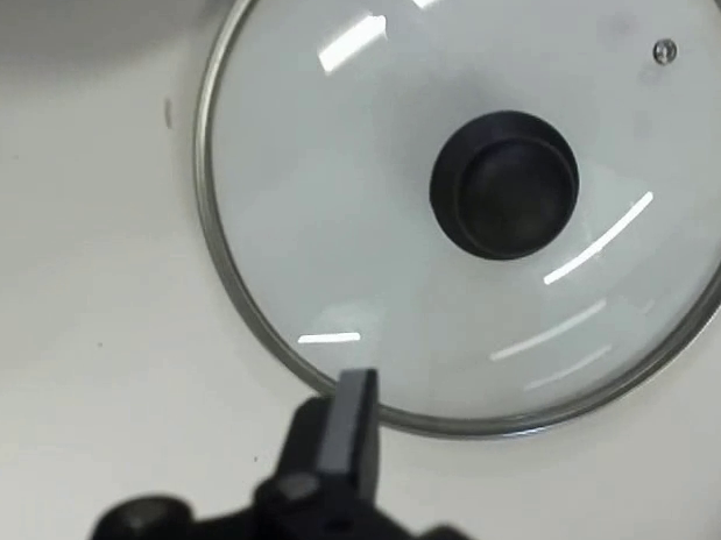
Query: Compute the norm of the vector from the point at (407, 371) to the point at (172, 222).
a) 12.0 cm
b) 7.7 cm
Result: a) 12.0 cm
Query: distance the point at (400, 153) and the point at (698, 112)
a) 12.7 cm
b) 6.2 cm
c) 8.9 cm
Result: a) 12.7 cm
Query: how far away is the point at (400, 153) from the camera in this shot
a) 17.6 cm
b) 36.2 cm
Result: b) 36.2 cm
